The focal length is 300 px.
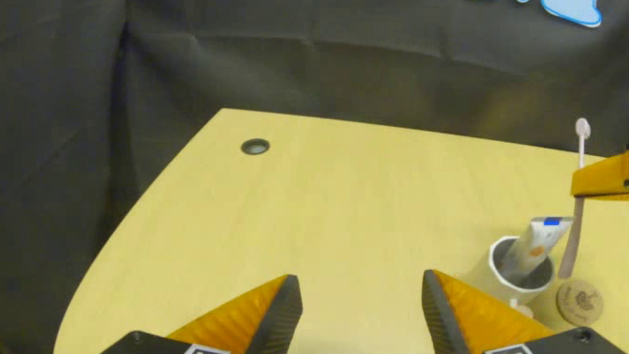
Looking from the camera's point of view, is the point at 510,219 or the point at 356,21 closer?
the point at 510,219

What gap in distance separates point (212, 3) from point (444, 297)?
0.821 meters

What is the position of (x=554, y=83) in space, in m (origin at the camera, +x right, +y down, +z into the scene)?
(0.569, -0.248, 0.501)

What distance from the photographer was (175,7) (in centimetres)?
61.6

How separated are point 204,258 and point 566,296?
496mm

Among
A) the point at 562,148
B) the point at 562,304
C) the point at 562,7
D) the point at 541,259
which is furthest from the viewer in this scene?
the point at 562,148

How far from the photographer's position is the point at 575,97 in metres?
0.499

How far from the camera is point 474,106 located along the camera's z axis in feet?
2.036

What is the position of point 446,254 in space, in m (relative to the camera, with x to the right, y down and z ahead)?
(0.176, 0.125, 0.364)

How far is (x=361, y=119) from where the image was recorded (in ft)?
2.405

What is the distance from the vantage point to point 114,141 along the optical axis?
0.880m

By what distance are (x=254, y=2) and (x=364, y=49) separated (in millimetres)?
308

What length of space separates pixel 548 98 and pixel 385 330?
2.261 ft

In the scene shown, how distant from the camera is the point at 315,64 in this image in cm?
67.1

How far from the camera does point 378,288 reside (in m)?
0.330

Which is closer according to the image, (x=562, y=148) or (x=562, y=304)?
(x=562, y=304)

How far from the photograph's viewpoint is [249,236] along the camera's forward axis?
396mm

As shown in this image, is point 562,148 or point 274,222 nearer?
point 274,222

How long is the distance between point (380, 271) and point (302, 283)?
9.8 centimetres

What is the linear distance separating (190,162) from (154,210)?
0.145m

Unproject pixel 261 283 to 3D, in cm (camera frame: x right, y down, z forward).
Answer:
(-6.8, 14.7, 33.6)

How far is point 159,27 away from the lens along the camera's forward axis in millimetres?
650

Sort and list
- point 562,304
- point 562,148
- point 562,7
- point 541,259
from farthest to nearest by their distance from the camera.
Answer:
point 562,148 → point 562,7 → point 562,304 → point 541,259
